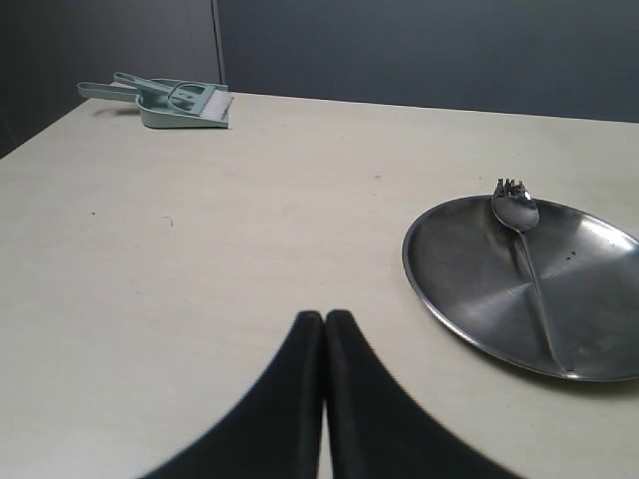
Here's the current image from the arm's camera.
> Depth of the spot at pixel (171, 45) from the viewer?
1.033 m
> How much farther from the camera is the spot at pixel (160, 29) than the spot at pixel (467, 271)?
0.625 m
> Find the distance between the spot at pixel (487, 19) and the camera.
0.831 m
> In terms of distance from the camera, does the spot at pixel (85, 212) exceed the spot at pixel (405, 344)? Reply YES or NO.
YES
> I'd like the distance from the camera to the spot at pixel (96, 412).
0.291 m
> Please determine how far apart the spot at pixel (467, 271) and the spot at pixel (171, 45) are.
0.868 m
> What's the distance between the spot at pixel (96, 412) and the spot at pixel (160, 29)?
0.903 m
